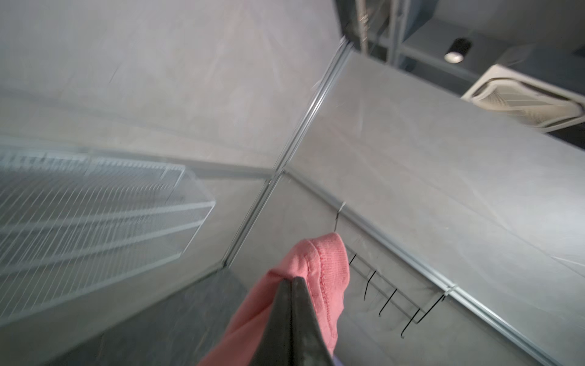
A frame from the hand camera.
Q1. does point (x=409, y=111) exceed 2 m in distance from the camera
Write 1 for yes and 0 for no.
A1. 0

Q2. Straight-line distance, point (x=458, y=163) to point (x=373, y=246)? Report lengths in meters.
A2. 0.356

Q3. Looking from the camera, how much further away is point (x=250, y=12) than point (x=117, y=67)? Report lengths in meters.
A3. 0.115

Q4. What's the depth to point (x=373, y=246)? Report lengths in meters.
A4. 0.702

